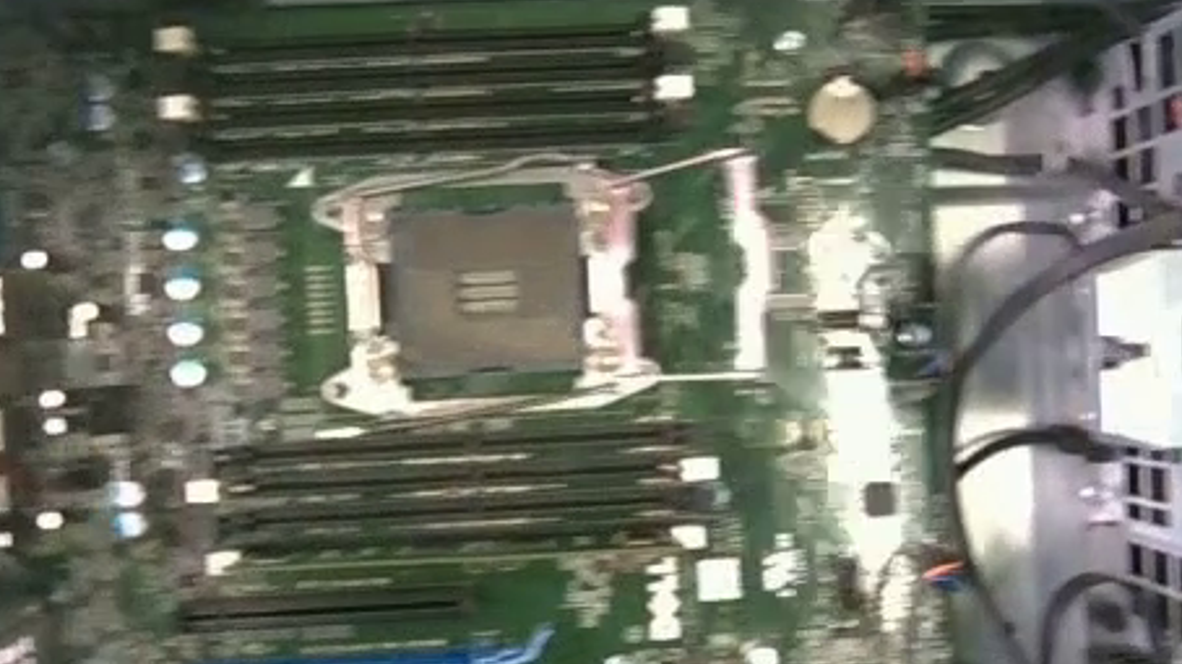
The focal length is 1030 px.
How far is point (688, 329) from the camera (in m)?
0.322
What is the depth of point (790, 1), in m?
0.322
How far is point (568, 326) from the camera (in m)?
0.319
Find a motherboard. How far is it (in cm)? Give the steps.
Location: (475, 350)
Endpoints: (23, 468), (931, 388)
Span in pixels = √((931 − 23)² + (468 − 388)²) = 912 px
Real span ≈ 28.3 cm
Distance from the camera = focal length × real span / span in pixels = 1030 × 28.3 / 912 = 32.0 cm
